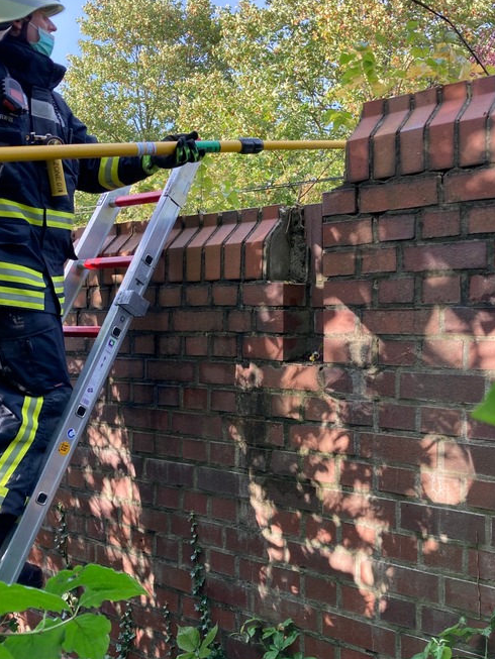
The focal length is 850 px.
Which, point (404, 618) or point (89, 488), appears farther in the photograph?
point (89, 488)

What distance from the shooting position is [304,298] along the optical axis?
2698 millimetres

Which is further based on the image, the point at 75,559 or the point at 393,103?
the point at 75,559

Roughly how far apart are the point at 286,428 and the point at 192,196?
362 centimetres

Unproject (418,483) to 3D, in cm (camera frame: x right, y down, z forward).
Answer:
(45, 40, 220)

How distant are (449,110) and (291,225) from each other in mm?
707

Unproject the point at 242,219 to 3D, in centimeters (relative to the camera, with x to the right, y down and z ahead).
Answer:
(-2, -38, 292)

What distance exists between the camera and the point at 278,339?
103 inches

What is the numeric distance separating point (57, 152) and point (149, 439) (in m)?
1.16

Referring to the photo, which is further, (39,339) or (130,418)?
(130,418)

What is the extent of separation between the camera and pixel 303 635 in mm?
2527

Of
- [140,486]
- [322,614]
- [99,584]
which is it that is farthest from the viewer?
[140,486]

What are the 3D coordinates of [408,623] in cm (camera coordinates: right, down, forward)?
(43, 78, 223)

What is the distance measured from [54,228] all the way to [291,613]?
145 centimetres

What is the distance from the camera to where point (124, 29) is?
25.3m

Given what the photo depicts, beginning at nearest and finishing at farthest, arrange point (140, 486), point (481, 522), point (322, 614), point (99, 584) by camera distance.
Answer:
point (99, 584), point (481, 522), point (322, 614), point (140, 486)

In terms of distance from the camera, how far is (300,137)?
12411 mm

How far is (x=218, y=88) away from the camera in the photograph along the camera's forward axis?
17877 millimetres

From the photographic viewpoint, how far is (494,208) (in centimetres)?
206

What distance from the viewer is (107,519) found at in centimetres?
327

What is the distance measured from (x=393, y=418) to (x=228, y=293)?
798 millimetres

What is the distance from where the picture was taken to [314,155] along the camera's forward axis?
9.56 m

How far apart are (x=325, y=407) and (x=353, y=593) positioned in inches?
20.8
